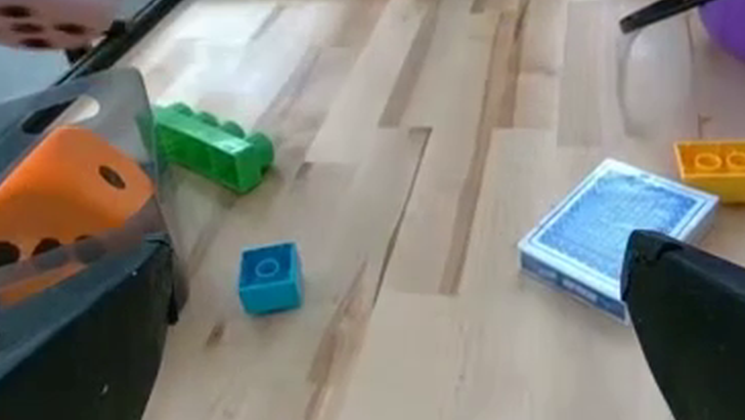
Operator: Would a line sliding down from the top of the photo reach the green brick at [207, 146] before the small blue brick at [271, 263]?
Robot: yes
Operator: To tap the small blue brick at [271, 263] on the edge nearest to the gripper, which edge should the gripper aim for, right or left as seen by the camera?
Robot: right
